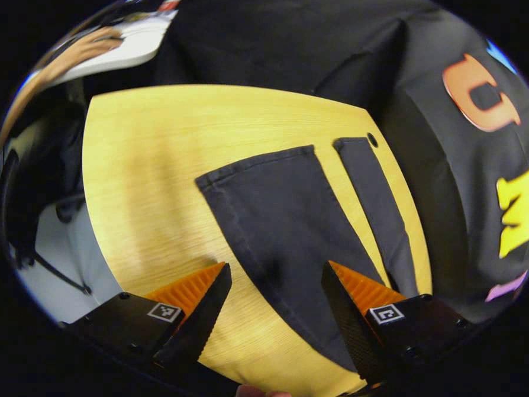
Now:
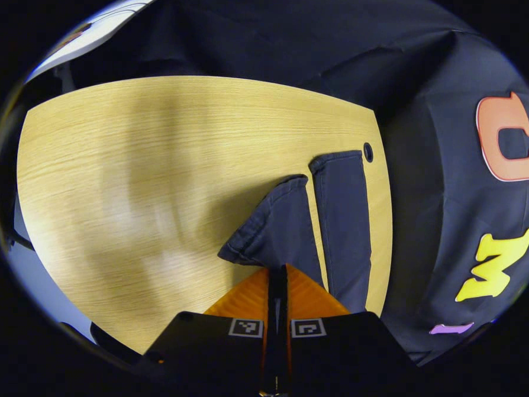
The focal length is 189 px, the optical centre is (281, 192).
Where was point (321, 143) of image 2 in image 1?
[340, 132]
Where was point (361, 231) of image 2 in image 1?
[394, 202]
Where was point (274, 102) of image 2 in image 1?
[299, 103]
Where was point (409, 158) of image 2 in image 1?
[408, 140]
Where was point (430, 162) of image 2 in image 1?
[425, 137]
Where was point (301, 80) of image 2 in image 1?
hidden
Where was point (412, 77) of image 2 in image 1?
[386, 73]
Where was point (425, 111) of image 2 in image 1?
[406, 97]
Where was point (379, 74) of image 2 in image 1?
[359, 78]
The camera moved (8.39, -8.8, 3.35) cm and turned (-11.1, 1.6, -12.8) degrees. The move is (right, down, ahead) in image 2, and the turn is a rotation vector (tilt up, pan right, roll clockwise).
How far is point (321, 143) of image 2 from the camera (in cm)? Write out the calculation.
In image 1: (340, 132)
Lens distortion: too large to triangulate
Estimated depth ~ 30.9 cm
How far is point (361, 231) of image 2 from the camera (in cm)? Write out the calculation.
In image 1: (394, 202)
Lens distortion: too large to triangulate
Estimated depth ~ 38.1 cm
